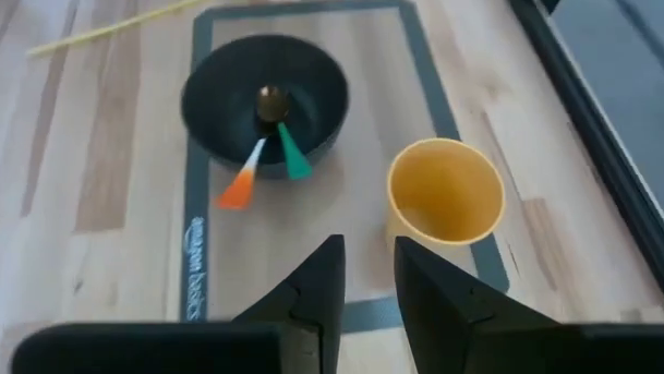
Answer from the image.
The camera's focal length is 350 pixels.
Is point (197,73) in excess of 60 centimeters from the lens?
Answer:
No.
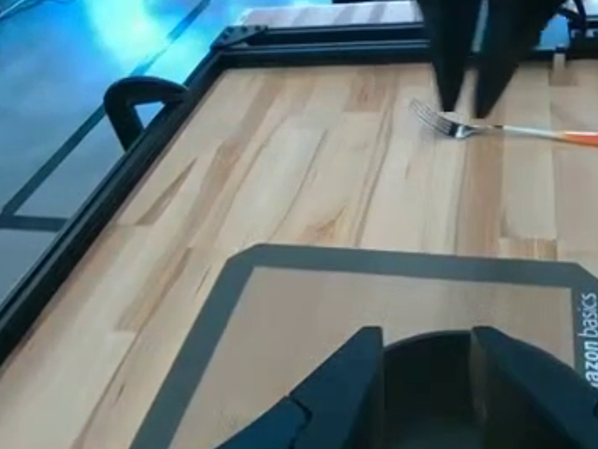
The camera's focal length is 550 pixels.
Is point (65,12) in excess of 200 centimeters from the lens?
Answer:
Yes.
